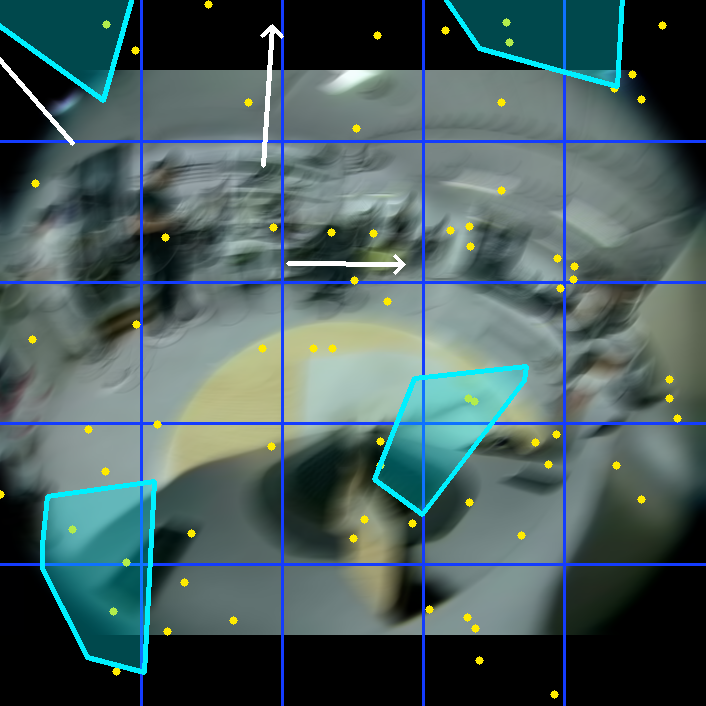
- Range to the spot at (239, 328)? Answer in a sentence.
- I'd say 1.47 metres.
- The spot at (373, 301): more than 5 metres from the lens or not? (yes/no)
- no
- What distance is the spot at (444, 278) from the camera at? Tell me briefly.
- 4.91 metres from the camera.
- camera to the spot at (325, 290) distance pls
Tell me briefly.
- 2.12 metres or so.
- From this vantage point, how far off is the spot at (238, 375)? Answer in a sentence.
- That's 0.23 metres.
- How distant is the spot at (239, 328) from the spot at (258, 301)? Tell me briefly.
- Around 0.64 metres.
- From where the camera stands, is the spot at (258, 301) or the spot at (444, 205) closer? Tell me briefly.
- Closer: the spot at (258, 301)
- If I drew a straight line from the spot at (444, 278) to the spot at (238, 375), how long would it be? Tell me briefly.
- roughly 6.14 metres
